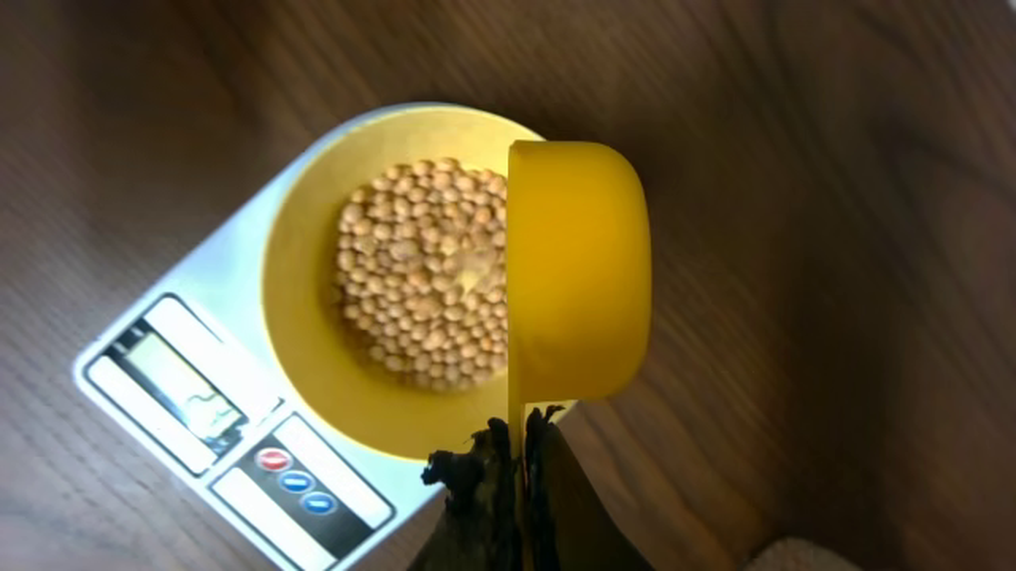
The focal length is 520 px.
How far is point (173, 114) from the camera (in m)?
0.227
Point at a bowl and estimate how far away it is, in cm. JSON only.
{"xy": [404, 421], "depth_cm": 19.1}
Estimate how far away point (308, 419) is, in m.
0.229
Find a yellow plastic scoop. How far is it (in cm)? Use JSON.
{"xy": [580, 287], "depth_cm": 10.0}
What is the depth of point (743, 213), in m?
0.276
